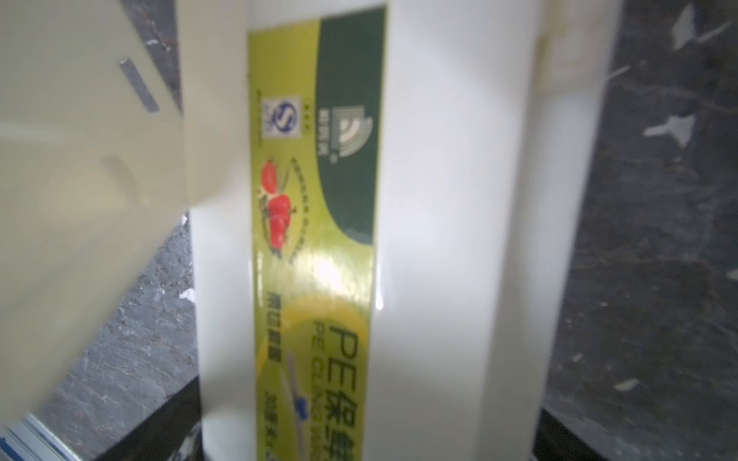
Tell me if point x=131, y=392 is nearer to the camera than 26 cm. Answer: yes
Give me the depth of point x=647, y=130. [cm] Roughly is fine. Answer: 8 cm
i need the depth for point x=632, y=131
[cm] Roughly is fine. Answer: 8 cm
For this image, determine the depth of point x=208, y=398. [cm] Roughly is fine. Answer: 7 cm
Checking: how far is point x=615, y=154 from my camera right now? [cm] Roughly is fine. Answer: 8 cm
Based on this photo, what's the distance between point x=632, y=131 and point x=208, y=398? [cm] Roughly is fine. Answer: 14 cm
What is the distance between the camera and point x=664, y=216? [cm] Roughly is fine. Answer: 8 cm
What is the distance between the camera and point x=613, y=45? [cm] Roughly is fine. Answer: 7 cm
